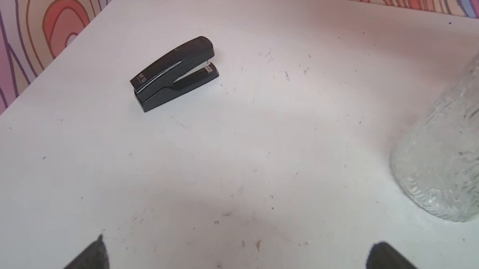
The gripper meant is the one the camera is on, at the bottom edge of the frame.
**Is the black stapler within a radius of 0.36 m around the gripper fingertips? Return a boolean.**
true

